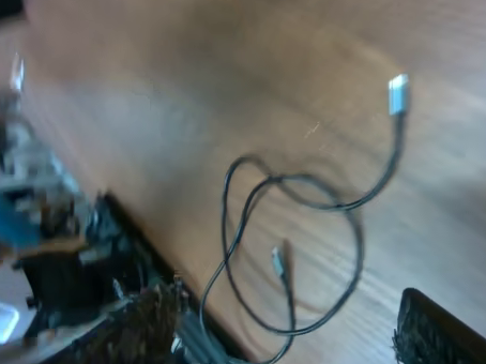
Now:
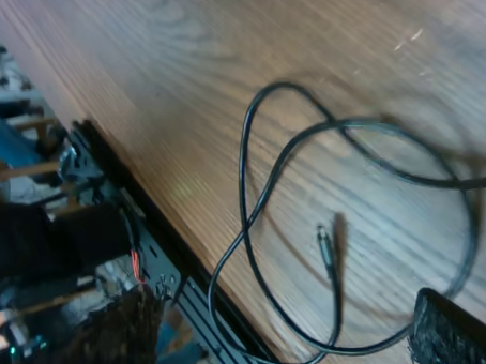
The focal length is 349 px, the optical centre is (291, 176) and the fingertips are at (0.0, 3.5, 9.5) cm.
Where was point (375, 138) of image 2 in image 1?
[299, 187]
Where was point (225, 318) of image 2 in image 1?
[213, 333]
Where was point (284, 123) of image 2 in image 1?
[249, 184]
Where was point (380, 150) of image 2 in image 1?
[302, 194]
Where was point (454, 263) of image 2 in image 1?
[352, 261]
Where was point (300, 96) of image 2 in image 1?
[256, 166]
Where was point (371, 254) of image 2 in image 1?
[307, 263]
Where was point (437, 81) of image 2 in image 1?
[328, 152]
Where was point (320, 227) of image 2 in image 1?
[275, 250]
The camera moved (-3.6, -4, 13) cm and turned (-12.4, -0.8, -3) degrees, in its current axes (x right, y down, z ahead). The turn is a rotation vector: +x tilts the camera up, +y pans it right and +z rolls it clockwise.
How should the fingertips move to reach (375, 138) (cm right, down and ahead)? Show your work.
Same point in image 1: (299, 187)
Lens distortion: small
Corrected for the turn = (299, 187) rotated by (12.4, 0.8, 3) degrees = (305, 111)
Parallax in x = 305 - 375 = -70 px
Pixels from centre = 305 - 291 = 14 px
Depth = (focal length * move right - pixels from centre * move ahead) / parallax = (349 * (-3.6) - 14 * 13) / (-70) = (-1256.4 - 182) / (-70) = -1438.4 / (-70) = 20.5 cm
Right of the camera = (x - centre x) * depth / focal length = (375 - 291) * 20.5 / 349 = 4.9 cm
Down from the camera = (y - centre y) * depth / focal length = (138 - 176) * 20.5 / 349 = -2.2 cm
From the fingertips = (right, down, depth) - fingertips = (4.9, -2.2, 20.5) - (0.0, 3.5, 9.5) = (4.9, -5.7, 11.0) cm
Is that point where the fingertips would close? no
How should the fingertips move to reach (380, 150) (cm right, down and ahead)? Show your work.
Same point in image 1: (302, 194)
Lens distortion: small
Corrected for the turn = (302, 194) rotated by (12.4, 0.8, 3) degrees = (308, 119)
Parallax in x = 308 - 380 = -72 px
Pixels from centre = 308 - 291 = 17 px
Depth = (focal length * move right - pixels from centre * move ahead) / parallax = (349 * (-3.6) - 17 * 13) / (-72) = (-1256.4 - 221) / (-72) = -1477.4 / (-72) = 20.5 cm
Right of the camera = (x - centre x) * depth / focal length = (380 - 291) * 20.5 / 349 = 5.2 cm
Down from the camera = (y - centre y) * depth / focal length = (150 - 176) * 20.5 / 349 = -1.5 cm
From the fingertips = (right, down, depth) - fingertips = (5.2, -1.5, 20.5) - (0.0, 3.5, 9.5) = (5.2, -5.0, 11.0) cm
Is that point where the fingertips would close? no
